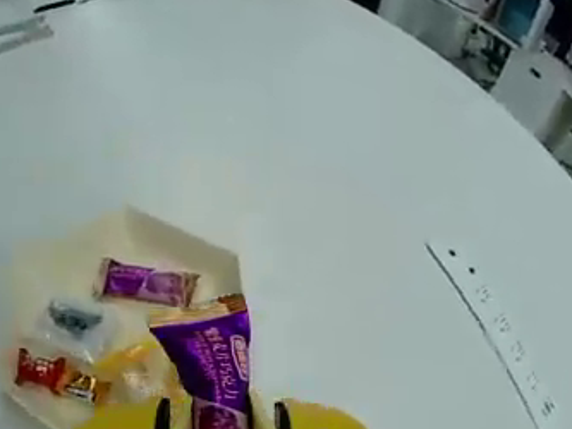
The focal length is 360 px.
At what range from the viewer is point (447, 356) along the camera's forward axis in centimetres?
32.1

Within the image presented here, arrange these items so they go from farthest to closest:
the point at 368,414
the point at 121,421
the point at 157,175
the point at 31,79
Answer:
1. the point at 31,79
2. the point at 157,175
3. the point at 368,414
4. the point at 121,421

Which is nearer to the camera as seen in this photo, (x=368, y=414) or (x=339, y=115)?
(x=368, y=414)

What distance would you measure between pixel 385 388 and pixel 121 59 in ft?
2.074

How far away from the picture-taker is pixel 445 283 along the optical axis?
379mm

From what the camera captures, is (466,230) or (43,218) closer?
(43,218)

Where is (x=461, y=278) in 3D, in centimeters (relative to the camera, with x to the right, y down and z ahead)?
(21.0, 7.1, 38.9)

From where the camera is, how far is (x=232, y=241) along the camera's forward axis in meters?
0.353

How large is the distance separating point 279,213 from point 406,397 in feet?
0.746

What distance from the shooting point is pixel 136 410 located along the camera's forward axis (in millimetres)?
84

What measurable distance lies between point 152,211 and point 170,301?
112 millimetres

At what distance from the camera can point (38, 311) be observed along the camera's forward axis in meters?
0.242

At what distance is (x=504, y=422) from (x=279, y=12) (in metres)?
0.962

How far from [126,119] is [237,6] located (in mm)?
585

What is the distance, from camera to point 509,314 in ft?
1.221

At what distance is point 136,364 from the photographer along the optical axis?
22.8cm

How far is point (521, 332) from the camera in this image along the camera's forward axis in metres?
0.360

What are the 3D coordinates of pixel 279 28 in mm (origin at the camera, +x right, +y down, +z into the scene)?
(-1, -432, 762)

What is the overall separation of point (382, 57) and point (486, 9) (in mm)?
1869

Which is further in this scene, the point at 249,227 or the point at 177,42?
the point at 177,42

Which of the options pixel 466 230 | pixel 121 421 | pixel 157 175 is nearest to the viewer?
pixel 121 421

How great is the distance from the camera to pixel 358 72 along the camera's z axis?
2.223 feet

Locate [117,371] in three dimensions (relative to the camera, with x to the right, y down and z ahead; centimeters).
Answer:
(-11.9, 11.4, 22.4)
